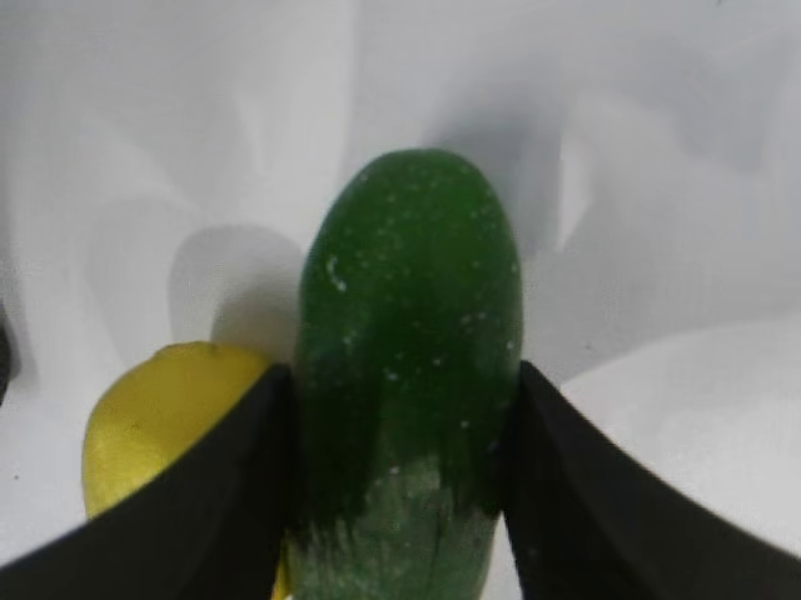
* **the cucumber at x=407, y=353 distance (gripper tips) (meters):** 0.032
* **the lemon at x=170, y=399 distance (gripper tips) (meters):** 0.050
